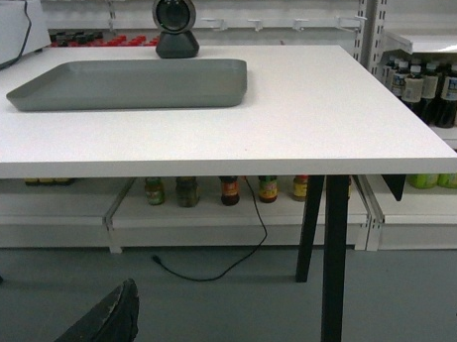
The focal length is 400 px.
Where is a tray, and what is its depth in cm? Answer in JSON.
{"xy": [214, 77], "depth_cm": 74.7}
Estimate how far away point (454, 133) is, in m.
1.360
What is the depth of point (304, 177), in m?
1.440
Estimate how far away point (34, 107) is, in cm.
58.9
